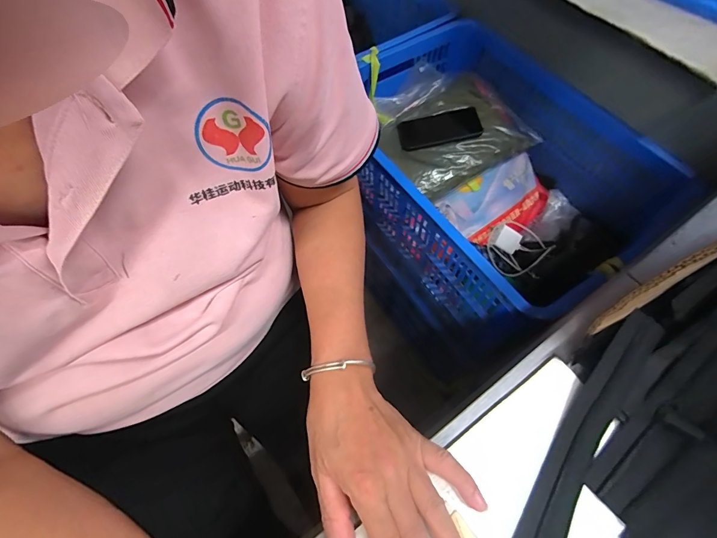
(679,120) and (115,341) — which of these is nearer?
(115,341)

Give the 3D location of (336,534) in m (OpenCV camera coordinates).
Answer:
(-0.015, 0.183, 0.252)

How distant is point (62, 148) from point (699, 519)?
44.3 cm

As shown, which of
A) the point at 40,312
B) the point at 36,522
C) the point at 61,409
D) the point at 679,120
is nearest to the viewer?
the point at 40,312

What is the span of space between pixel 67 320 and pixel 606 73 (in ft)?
2.677

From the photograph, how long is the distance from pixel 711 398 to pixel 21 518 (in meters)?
0.491

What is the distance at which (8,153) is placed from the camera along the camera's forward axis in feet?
0.555

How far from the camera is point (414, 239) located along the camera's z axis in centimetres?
69.9

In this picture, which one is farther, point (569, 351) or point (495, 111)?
point (495, 111)

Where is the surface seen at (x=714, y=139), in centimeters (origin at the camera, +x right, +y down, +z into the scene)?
(53.0, -19.3, 54.4)

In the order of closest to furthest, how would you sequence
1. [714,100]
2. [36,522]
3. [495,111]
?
[36,522] < [714,100] < [495,111]

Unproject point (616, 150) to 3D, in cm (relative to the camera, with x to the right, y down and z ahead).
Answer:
(48.1, -22.1, 68.2)

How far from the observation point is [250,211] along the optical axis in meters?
0.256

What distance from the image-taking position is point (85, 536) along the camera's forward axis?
0.795 feet

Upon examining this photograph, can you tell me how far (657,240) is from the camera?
0.677 m

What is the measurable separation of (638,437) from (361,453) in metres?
0.217

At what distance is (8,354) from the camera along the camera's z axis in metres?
0.220

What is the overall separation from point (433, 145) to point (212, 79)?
0.650 m

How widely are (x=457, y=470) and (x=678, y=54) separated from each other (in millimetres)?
624

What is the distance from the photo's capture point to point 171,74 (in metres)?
0.188

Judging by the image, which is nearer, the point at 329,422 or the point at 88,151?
the point at 88,151

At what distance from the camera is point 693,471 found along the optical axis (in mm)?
262

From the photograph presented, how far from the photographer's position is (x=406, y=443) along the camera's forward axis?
0.279 metres
